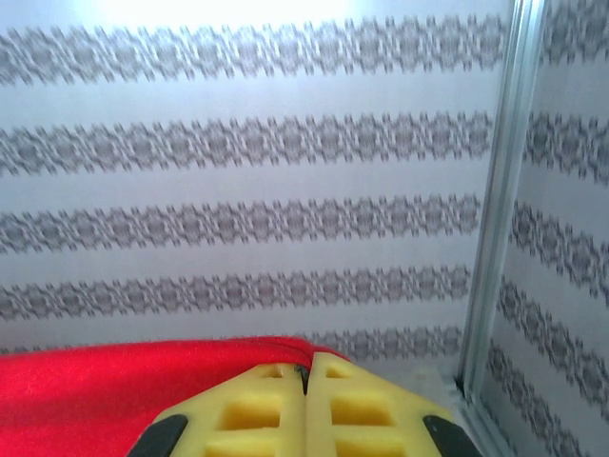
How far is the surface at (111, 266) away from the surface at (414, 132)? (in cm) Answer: 56.3
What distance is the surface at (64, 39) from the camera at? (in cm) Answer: 52.8
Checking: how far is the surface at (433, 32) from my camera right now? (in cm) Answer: 54.5
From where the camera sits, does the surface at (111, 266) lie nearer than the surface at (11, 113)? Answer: no
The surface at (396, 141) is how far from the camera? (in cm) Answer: 60.0
